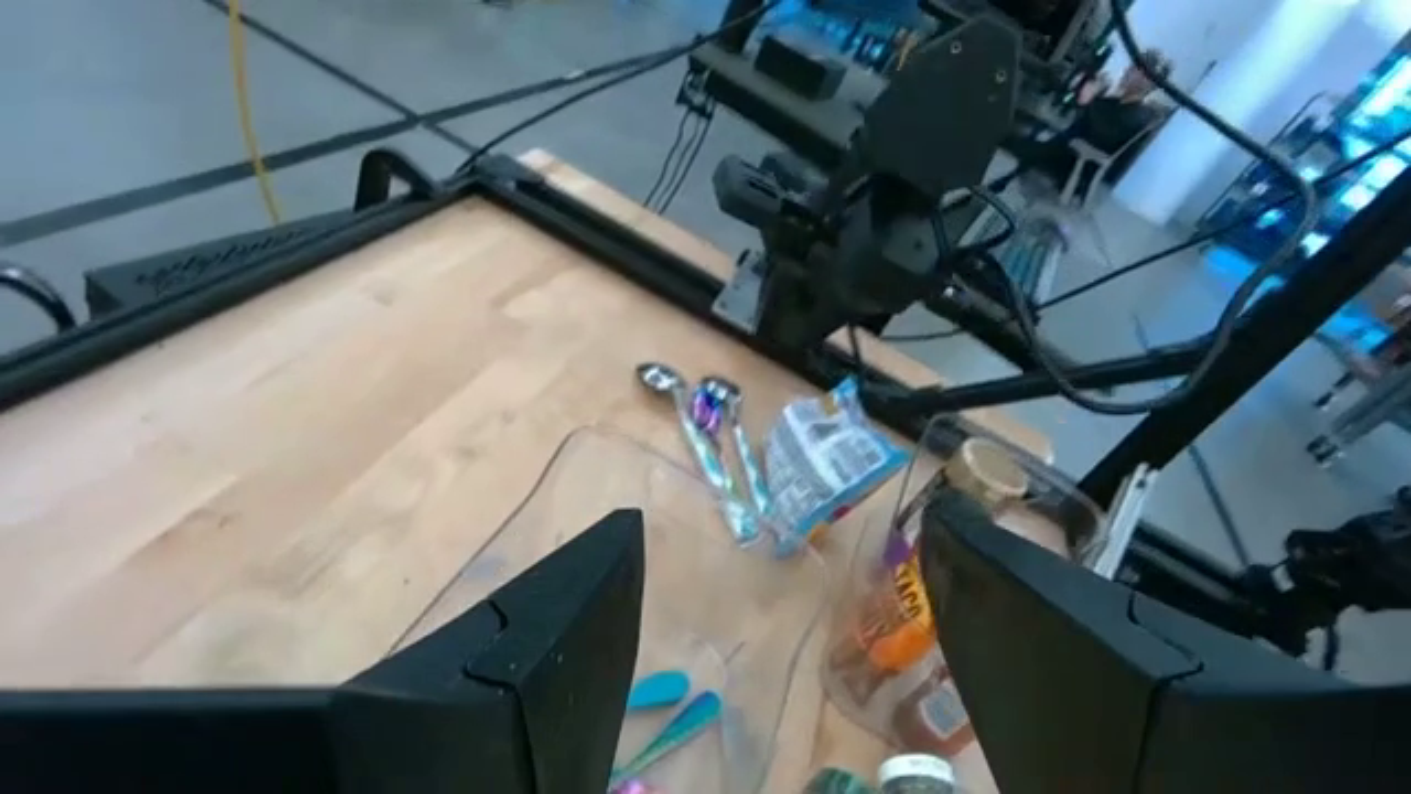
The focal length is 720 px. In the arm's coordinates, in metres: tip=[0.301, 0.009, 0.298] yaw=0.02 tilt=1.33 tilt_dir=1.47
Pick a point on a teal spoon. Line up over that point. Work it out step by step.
Teal spoon: at (697, 715)
Spot straight below the gripper: below the image
Gap right in the image ≈ 0.116 m
Gap up in the image ≈ 0.156 m
Image right, in the arm's axes = (cos(yaw), sin(yaw)) = (cos(0.02), sin(0.02)) = (1.000, 0.020)
Image up, in the arm's axes = (-sin(yaw), cos(yaw)) = (-0.020, 1.000)
Move = gap right × image right + gap up × image up = 0.116 × (1.000, 0.020) + 0.156 × (-0.020, 1.000) = (0.113, 0.158) m
New position = tip + move = (0.301, 0.009) + (0.113, 0.158) = (0.414, 0.167) m
Length of the move = √(0.113² + 0.158²) = 0.194 m
Already lined up (within 0.02 m)? 0.194 ≥ 0.02, so no
